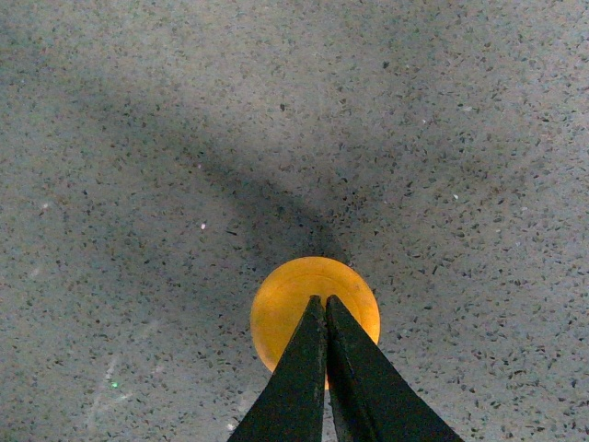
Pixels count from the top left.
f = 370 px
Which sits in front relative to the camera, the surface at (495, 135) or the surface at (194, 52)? The surface at (495, 135).
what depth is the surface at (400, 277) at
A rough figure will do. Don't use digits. Sixteen centimetres.
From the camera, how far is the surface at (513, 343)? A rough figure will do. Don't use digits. Fifteen centimetres.
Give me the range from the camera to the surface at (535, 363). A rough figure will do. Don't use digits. Fifteen centimetres.
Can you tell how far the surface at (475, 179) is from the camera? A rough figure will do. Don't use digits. Sixteen centimetres.
